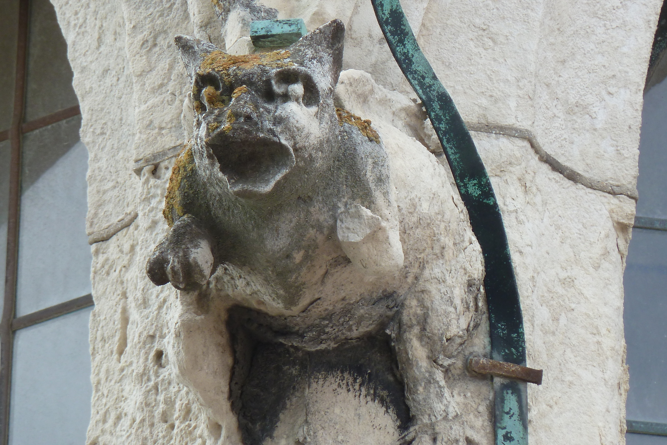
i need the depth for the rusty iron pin Approx. 1.40 m
